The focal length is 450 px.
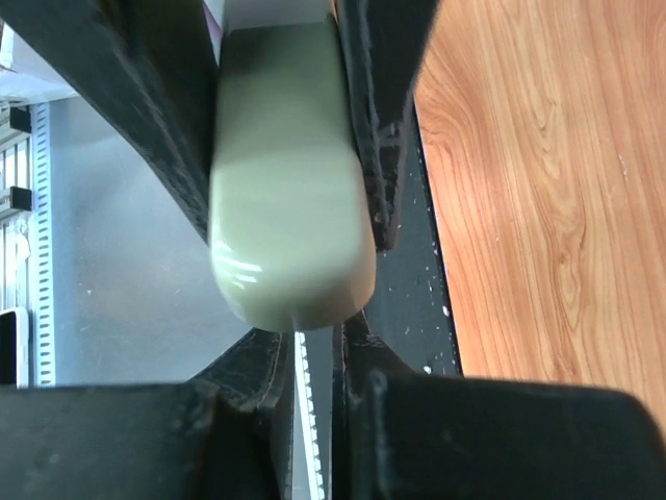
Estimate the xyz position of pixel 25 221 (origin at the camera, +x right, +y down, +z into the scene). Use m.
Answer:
(-0.409, -0.038, 0.570)

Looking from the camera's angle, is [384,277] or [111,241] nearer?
[384,277]

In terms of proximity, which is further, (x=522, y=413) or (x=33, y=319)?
(x=33, y=319)

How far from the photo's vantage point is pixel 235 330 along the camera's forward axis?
1.315 feet

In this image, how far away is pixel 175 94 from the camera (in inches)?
2.71

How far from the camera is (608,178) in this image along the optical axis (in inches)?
11.19

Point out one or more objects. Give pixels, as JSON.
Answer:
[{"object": "thin pale toothed strip", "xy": [306, 417]}]

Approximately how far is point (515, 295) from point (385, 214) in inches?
9.44

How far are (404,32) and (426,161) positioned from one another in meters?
0.283

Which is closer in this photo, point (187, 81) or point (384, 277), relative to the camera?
point (187, 81)

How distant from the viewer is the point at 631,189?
0.914 ft

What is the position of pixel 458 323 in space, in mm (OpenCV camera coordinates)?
(87, 51, 316)

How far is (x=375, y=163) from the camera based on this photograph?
80 millimetres

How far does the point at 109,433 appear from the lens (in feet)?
0.102

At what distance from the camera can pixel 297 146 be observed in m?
0.078

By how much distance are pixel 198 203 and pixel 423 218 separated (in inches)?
10.45

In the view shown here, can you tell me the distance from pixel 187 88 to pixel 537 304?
278 mm

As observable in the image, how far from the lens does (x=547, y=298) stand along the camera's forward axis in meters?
0.293
